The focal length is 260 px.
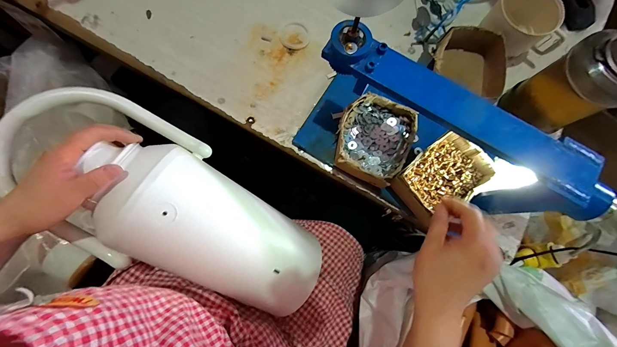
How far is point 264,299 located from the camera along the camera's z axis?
391 millimetres

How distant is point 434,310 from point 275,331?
0.846 feet

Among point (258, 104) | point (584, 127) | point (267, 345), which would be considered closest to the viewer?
point (267, 345)

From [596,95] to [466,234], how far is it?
1.011 feet

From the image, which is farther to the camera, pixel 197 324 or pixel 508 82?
pixel 508 82

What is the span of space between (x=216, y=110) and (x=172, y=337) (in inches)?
14.32

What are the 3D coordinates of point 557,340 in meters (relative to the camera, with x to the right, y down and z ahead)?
(0.322, 0.217, 0.342)

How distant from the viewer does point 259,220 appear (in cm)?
38.7

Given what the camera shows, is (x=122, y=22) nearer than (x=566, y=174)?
No

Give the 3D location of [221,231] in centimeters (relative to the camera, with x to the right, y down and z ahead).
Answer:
(-12.0, 8.0, 36.2)

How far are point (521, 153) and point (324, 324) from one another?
412mm

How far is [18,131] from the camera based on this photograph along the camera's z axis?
31.8 centimetres

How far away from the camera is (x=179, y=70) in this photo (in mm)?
504

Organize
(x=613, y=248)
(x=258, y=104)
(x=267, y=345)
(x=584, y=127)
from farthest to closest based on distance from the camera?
(x=613, y=248)
(x=584, y=127)
(x=258, y=104)
(x=267, y=345)

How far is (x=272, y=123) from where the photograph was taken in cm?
48.6

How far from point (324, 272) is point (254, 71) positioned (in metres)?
0.407

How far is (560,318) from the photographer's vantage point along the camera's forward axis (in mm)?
345

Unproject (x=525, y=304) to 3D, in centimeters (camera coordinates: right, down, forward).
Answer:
(29.5, 17.9, 36.0)

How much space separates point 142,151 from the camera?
1.131 feet

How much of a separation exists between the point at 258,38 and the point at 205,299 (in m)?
0.473

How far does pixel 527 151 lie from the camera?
0.992 ft

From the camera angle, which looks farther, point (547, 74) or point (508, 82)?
point (508, 82)

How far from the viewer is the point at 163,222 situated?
1.025ft
